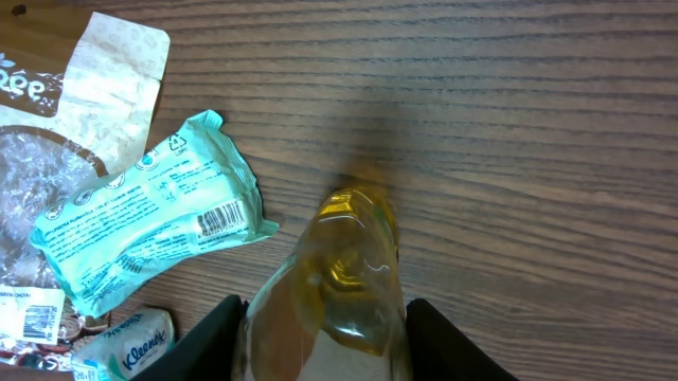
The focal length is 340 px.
Question: From the tips of the fingers, how far forward along the approach axis is the teal packet at (x=173, y=211)?
Answer: 9.0 cm.

Question: Measure the sideways offset of the barcode at (x=222, y=218) from the jaws.
Answer: Left: 6.2 cm.

Question: I want to know the distance between the gripper fingertips and the bottle at (x=321, y=332).
Answer: 1.4 cm.

Question: what's the forward distance to the barcode at (x=222, y=218) from the fingertips along the approach axis
Answer: 9.1 cm.

